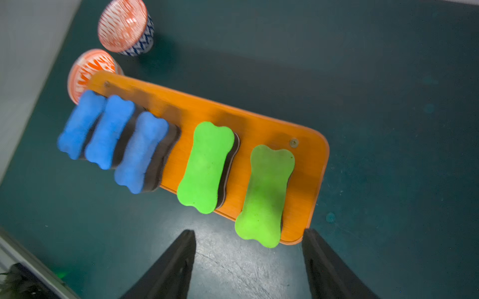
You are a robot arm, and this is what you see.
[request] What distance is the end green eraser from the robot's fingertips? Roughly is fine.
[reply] Approximately 0.04 meters.
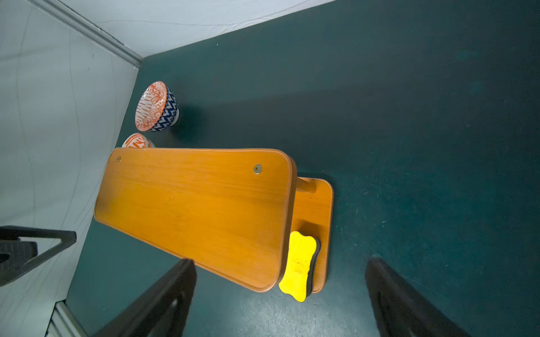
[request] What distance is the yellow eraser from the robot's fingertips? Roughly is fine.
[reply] Approximately 0.16 meters.
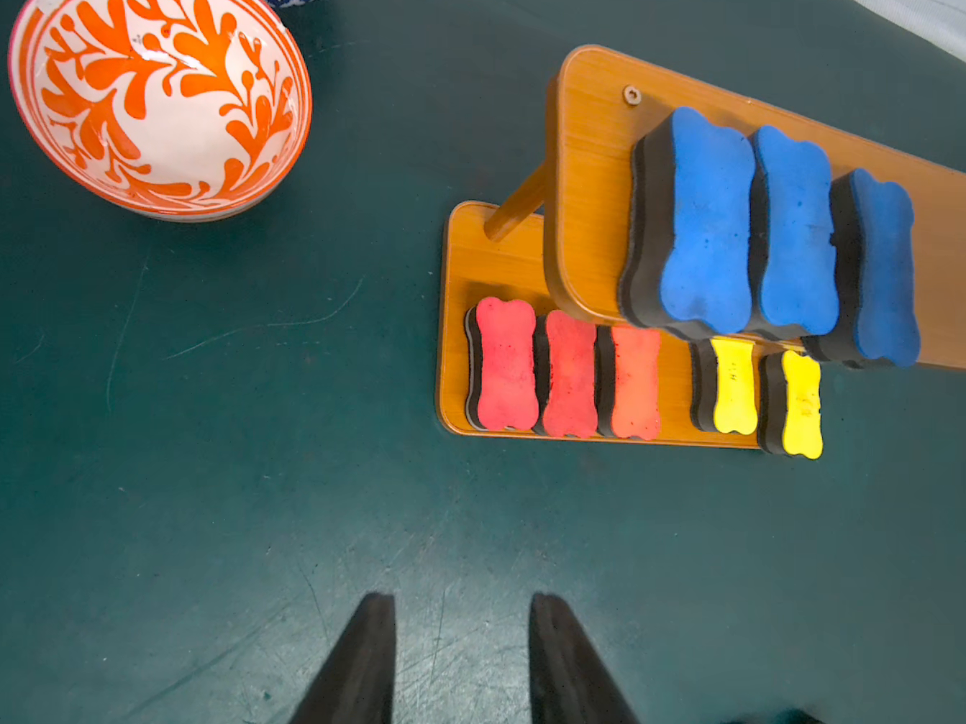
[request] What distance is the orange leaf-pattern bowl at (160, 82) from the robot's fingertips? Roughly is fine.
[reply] Approximately 0.27 meters.
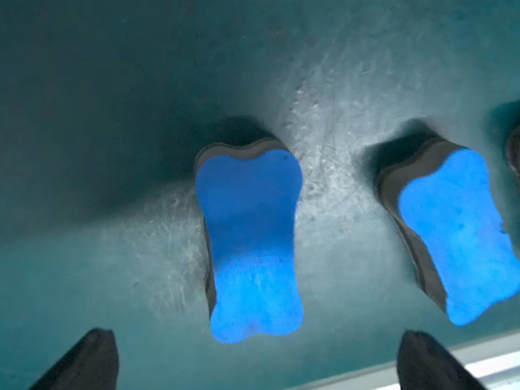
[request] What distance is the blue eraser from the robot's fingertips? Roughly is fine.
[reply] Approximately 0.04 meters.
